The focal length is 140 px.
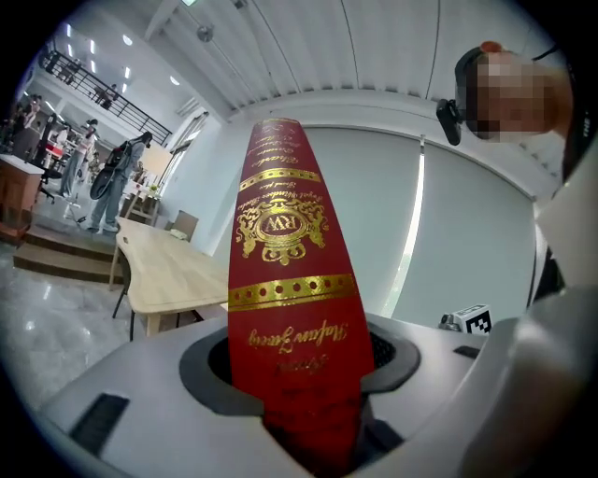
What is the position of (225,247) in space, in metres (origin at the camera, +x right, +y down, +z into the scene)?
(-0.804, 0.080, 1.422)

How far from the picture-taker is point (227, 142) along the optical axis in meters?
1.681

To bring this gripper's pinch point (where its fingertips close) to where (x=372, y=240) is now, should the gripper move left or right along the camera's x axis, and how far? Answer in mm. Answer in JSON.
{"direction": "right", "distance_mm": 555}

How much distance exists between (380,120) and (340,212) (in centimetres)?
111.0

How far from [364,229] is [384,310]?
649 mm

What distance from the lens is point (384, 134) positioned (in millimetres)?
1148

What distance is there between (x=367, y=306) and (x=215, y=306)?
4.314 ft

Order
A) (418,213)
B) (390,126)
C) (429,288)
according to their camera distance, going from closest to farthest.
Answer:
1. (429,288)
2. (418,213)
3. (390,126)

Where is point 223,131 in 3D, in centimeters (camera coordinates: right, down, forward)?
(-127.8, -183.6, 184.7)

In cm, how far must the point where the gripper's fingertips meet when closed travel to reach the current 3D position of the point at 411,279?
112.0

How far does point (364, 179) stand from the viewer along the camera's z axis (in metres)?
1.142

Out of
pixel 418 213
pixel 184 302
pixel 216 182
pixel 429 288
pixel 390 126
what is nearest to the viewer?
pixel 184 302

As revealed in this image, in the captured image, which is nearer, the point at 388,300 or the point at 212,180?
the point at 388,300

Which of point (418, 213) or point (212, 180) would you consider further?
point (212, 180)

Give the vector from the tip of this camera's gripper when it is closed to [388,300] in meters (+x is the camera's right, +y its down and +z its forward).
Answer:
(0.651, 0.395, 0.805)

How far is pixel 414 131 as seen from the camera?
968 millimetres

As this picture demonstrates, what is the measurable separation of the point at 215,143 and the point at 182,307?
2.507 meters

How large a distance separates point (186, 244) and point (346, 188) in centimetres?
160.4

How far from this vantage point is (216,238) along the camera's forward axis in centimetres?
144.4

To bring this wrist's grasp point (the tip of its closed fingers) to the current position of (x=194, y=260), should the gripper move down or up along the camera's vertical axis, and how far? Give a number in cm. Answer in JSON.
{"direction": "down", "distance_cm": 9.2}

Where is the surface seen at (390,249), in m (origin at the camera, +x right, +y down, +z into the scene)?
(0.686, 0.071, 0.974)

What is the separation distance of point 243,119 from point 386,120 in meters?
2.016

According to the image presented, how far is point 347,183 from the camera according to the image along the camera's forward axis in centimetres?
119.2

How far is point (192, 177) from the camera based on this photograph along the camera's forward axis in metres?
1.804

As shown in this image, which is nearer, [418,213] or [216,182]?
[418,213]

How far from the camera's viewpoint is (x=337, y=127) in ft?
4.387

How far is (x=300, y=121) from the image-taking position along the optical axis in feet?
4.800
